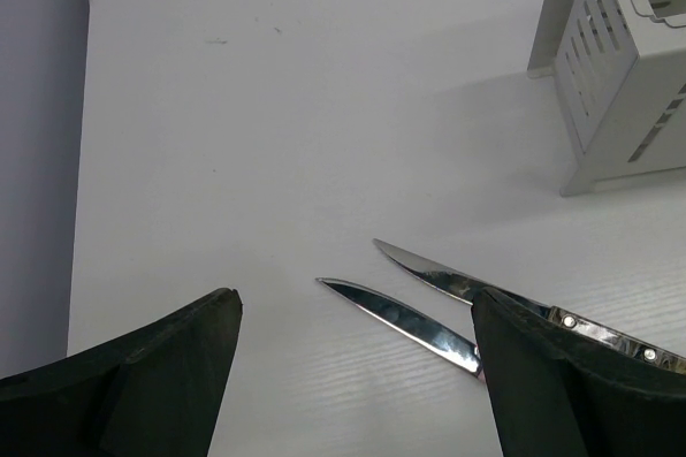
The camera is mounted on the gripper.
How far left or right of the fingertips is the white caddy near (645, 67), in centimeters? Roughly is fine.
About 12 centimeters right.

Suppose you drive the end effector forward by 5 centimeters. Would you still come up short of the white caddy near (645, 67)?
yes

